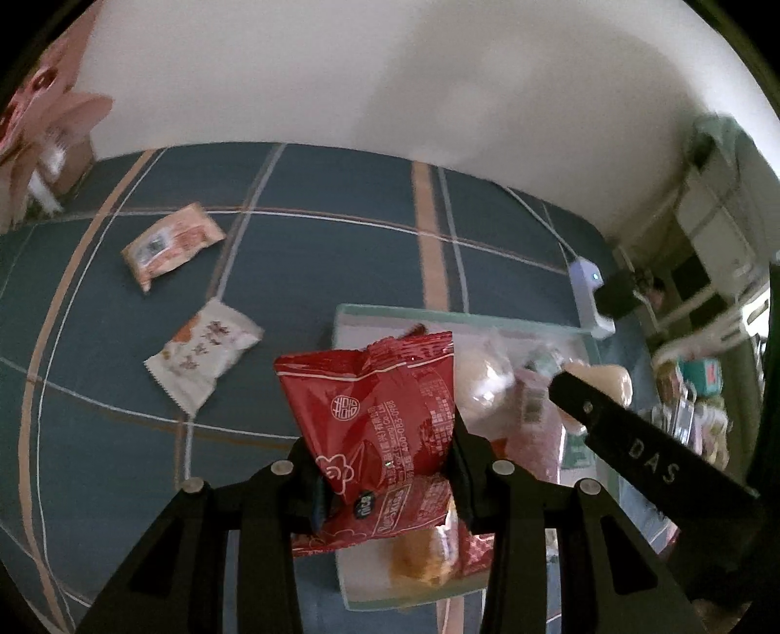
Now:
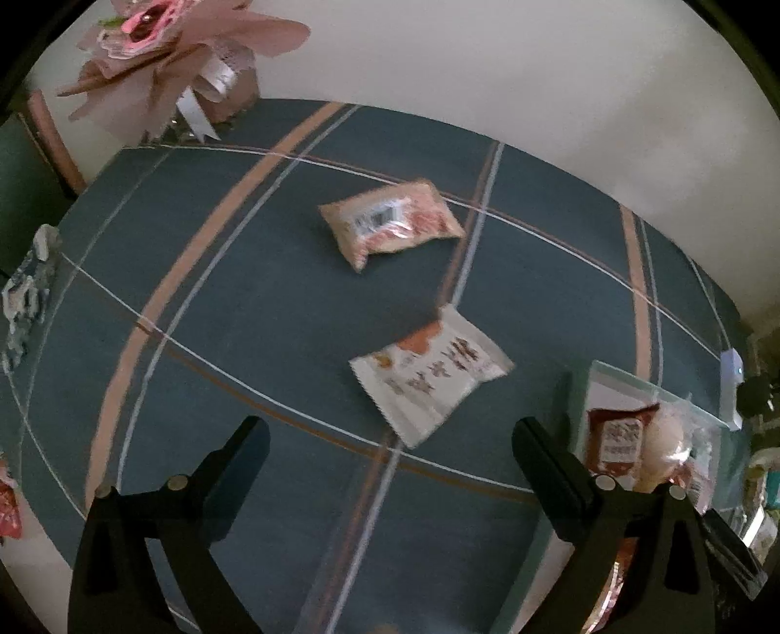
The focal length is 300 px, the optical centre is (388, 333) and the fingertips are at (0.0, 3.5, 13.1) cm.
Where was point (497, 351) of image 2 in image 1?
[248, 323]
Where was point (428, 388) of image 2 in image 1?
[195, 366]
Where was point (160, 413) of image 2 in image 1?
[52, 441]
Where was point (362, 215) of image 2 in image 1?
[141, 248]
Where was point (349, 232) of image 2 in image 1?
[135, 265]
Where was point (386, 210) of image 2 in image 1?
[158, 238]
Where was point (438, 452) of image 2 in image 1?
[222, 418]
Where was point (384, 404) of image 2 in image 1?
[171, 387]
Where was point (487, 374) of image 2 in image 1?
[239, 343]
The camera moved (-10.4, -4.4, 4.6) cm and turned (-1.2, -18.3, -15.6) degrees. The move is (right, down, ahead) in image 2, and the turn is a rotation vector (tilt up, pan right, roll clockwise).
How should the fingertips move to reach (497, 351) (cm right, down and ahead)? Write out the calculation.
Same point in image 1: (248, 323)
Lens distortion: too large to triangulate
Depth ≈ 19.3 cm
Right of the camera ≈ 7.3 cm
Down from the camera ≈ 1.2 cm
Offset = (right, down, depth) - fingertips = (7.3, 1.2, 19.3) - (0.0, 3.5, 13.1) = (7.3, -2.3, 6.2) cm
Between the fingers? no
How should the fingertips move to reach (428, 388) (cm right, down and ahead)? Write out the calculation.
Same point in image 1: (195, 366)
Lens distortion: too large to triangulate
Depth ≈ 18.2 cm
Right of the camera = (x - centre x) · depth / focal length = (428 - 388) · 18.2 / 300 = 2.4 cm
Down from the camera = (y - centre y) · depth / focal length = (388 - 333) · 18.2 / 300 = 3.3 cm
Offset = (right, down, depth) - fingertips = (2.4, 3.3, 18.2) - (0.0, 3.5, 13.1) = (2.4, -0.2, 5.1) cm
Between the fingers? no
